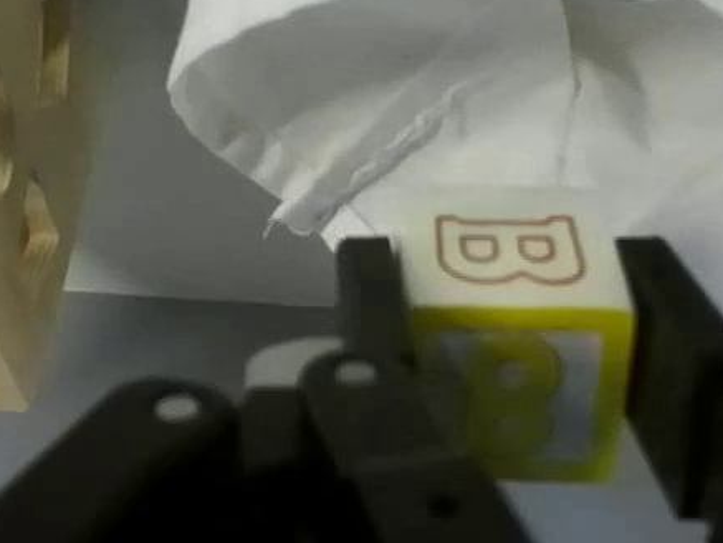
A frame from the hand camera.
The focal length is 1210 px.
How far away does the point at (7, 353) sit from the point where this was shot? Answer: Approx. 0.369m.
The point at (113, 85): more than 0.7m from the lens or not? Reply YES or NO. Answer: NO.
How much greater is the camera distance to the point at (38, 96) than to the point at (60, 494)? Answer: Approx. 0.273m.
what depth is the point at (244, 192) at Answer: Approx. 0.527m.
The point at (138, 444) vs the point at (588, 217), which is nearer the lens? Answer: The point at (138, 444).
